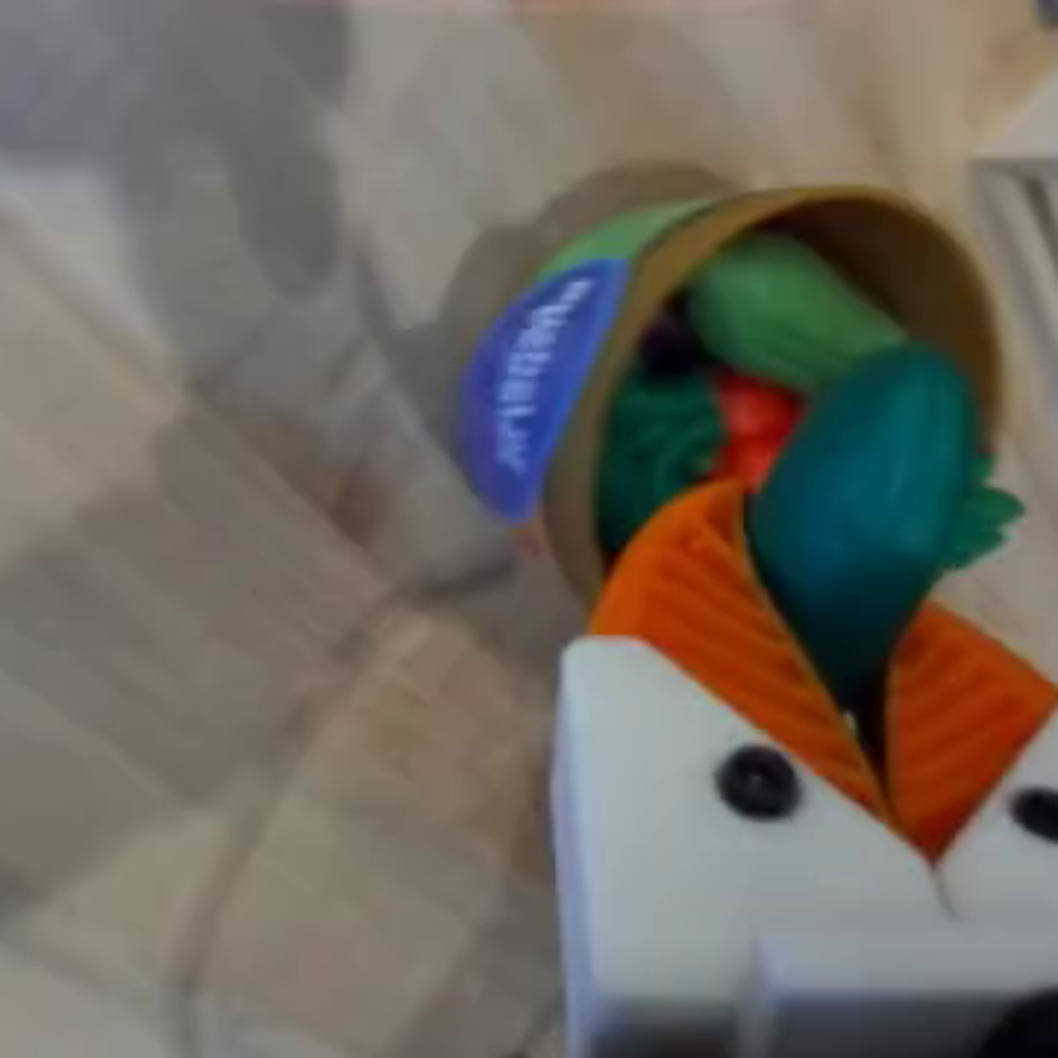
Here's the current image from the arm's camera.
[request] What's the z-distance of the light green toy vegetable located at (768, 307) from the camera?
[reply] Approx. 27.6 cm
